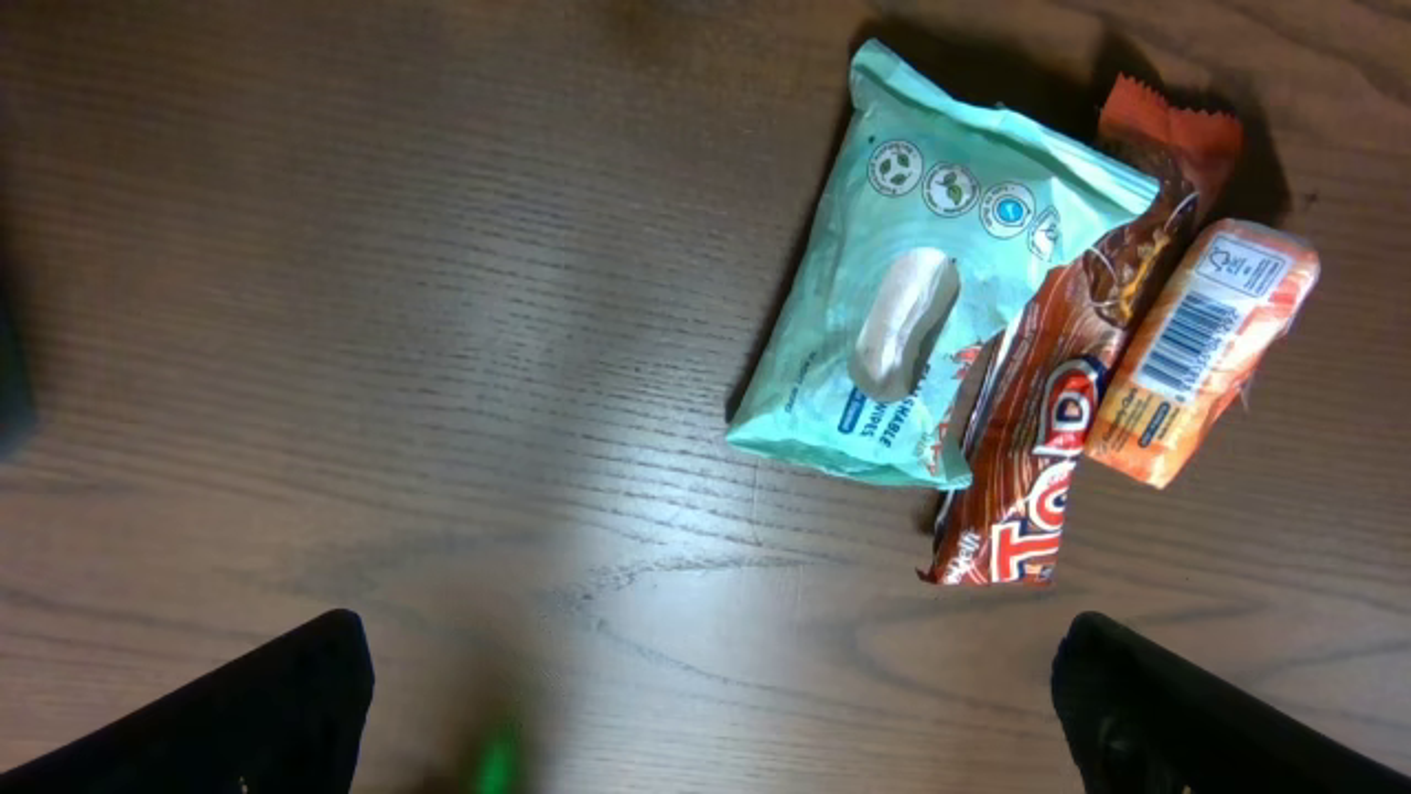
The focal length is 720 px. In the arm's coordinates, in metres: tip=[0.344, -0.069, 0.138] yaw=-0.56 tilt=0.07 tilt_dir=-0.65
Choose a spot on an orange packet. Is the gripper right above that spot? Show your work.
Orange packet: at (1237, 290)
Going straight down, the gripper lands at: (678, 296)
Offset right in the image ≈ 0.156 m
Offset up in the image ≈ 0.013 m
Image right, in the arm's axes = (cos(yaw), sin(yaw)) = (cos(-0.56), sin(-0.56)) = (0.847, -0.531)
Image up, in the arm's axes = (-sin(yaw), cos(yaw)) = (0.531, 0.847)
Move = offset right × image right + offset up × image up = 0.156 × (0.847, -0.531) + 0.013 × (0.531, 0.847) = (0.139, -0.072) m
New position = tip + move = (0.344, -0.069) + (0.139, -0.072) = (0.483, -0.141) m
Distance to move = √(0.139² + (-0.072)²) = 0.157 m
Lined up (within 0.02 m)? 0.157 ≥ 0.02, so no
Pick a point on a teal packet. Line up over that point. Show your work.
Teal packet: at (966, 201)
Going straight down, the gripper lands at: (678, 296)
Offset right in the image ≈ 0.072 m
Offset up in the image ≈ 0.038 m
Image right, in the arm's axes = (cos(yaw), sin(yaw)) = (cos(-0.56), sin(-0.56)) = (0.847, -0.531)
Image up, in the arm's axes = (-sin(yaw), cos(yaw)) = (0.531, 0.847)
Move = offset right × image right + offset up × image up = 0.072 × (0.847, -0.531) + 0.038 × (0.531, 0.847) = (0.081, -0.006) m
New position = tip + move = (0.344, -0.069) + (0.081, -0.006) = (0.425, -0.075) m
Distance to move = √(0.081² + (-0.006)²) = 0.081 m
Lined up before the move (within 0.02 m)? 0.081 ≥ 0.02, so no
